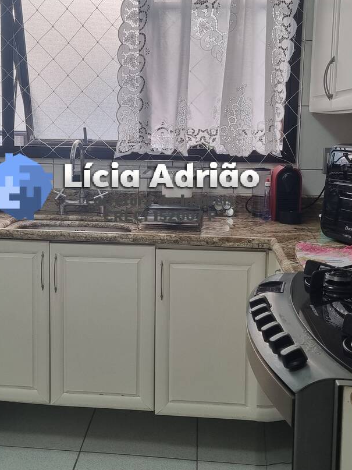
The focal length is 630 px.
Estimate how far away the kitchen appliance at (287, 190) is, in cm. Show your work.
Opposite edges: (285, 164), (285, 224)
Physical span ≈ 27.0 cm
Span in pixels = 224 - 164 = 60 px
Distance from the camera = focal length · physical span / span in pixels = 630 · 27.0 / 60 = 283.5 cm
